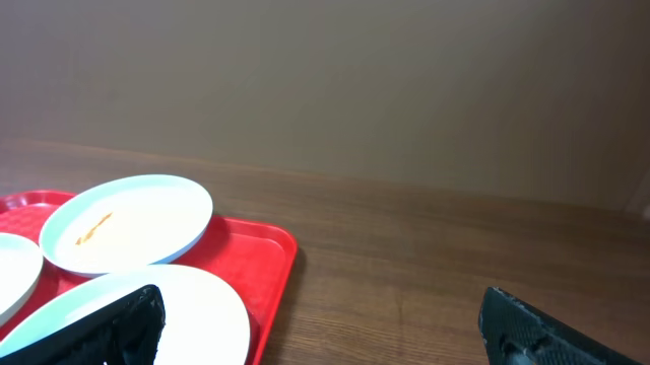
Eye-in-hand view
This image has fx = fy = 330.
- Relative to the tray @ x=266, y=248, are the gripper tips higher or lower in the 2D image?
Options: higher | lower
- lower
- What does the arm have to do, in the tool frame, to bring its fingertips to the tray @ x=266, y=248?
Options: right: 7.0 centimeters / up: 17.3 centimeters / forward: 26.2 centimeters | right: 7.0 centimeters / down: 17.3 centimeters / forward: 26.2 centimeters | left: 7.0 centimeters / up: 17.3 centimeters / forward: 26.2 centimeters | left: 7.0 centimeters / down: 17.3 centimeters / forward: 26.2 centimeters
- left: 7.0 centimeters / down: 17.3 centimeters / forward: 26.2 centimeters
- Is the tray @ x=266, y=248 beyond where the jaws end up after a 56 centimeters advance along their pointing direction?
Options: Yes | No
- No
